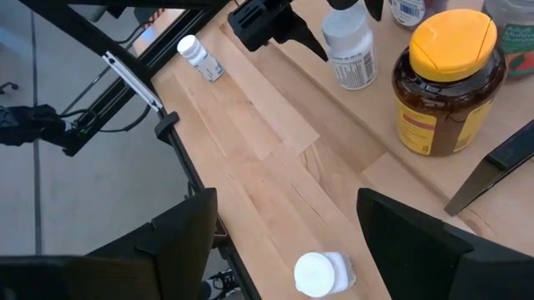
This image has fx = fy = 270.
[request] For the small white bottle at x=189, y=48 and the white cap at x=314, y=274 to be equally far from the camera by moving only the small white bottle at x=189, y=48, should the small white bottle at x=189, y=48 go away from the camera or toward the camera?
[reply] toward the camera
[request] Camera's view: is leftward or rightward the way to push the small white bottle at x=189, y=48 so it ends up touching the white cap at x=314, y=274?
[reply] rightward
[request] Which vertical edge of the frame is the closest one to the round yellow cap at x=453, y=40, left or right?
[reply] right
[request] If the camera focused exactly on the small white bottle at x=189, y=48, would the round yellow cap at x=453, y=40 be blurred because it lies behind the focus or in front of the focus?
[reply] in front of the focus
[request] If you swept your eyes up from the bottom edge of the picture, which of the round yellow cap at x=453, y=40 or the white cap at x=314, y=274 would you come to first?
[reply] the white cap
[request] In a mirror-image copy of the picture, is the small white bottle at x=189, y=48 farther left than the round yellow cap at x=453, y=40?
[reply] no
